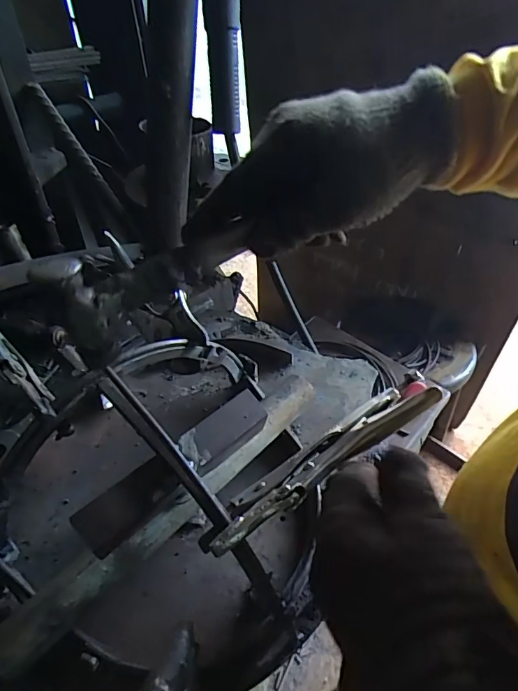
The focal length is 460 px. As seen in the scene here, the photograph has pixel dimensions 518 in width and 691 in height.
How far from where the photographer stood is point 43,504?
0.390 metres

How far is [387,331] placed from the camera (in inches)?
49.76

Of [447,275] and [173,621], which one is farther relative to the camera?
[447,275]

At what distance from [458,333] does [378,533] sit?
1079 mm

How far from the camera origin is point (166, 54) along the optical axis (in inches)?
18.01

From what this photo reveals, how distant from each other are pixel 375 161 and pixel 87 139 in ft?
2.249

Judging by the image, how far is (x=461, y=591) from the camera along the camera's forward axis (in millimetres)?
205

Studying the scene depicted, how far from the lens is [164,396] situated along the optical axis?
1.542 feet

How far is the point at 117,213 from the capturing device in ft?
2.300

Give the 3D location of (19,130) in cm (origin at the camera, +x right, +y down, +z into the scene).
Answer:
(-28.9, -25.9, 55.5)

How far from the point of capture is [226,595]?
1.086ft

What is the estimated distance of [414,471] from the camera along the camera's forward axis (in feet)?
0.863

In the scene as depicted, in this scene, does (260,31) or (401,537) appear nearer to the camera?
(401,537)

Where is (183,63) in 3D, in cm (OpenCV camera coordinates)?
(-7.6, -28.2, 46.1)

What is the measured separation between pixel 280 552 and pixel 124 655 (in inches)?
4.88

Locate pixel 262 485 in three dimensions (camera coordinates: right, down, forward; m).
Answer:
(0.002, 0.092, 0.301)

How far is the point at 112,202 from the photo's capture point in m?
0.696

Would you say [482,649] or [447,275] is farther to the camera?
[447,275]

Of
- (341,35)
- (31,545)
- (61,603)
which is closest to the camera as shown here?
(61,603)

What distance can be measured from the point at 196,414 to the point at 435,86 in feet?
1.089

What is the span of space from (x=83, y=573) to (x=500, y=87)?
0.384 meters

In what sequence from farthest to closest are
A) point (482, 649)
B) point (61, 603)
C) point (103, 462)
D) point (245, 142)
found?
point (245, 142), point (103, 462), point (61, 603), point (482, 649)

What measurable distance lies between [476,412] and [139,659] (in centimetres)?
141.9
